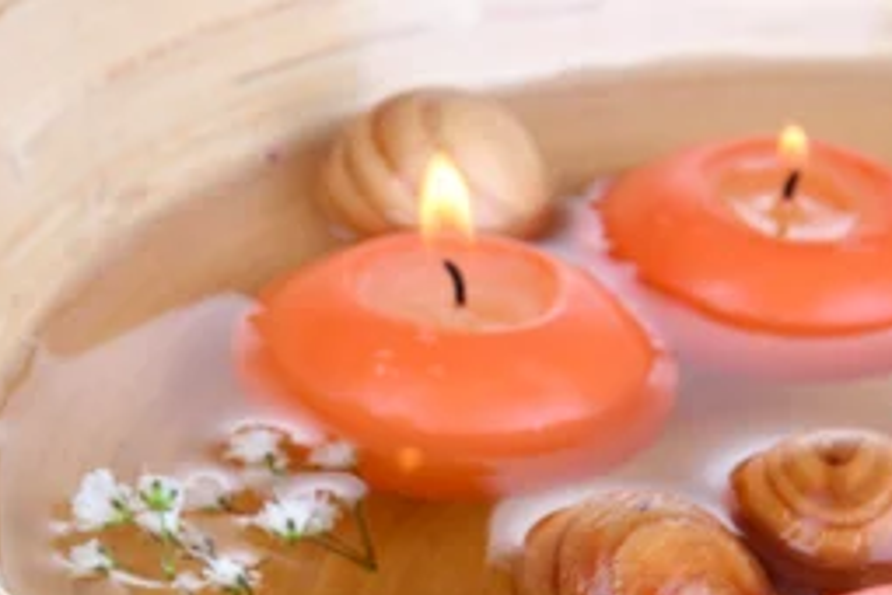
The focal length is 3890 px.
Question: What is the distance between the camera and the spot at 596,579 in cm? Return JSON.
Answer: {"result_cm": 38.1}

Question: What is the distance between the camera and the flower sprig at 218,498 in cm? Return JSON.
Answer: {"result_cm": 40.2}

Question: What is the distance between the camera and the spot at 704,211 in cm? Return JSON.
Answer: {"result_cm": 42.9}

Question: What is the distance between the camera and the spot at 302,222 in cm? Return JSON.
Answer: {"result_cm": 44.3}

Question: What is the distance between the camera and the spot at 232,250 in cm? Return JSON.
Answer: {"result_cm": 43.7}

Question: Measure the spot at 704,211 to the flower sprig at 218,498, straight line. (in cm) Return JSON.
Answer: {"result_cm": 6.8}

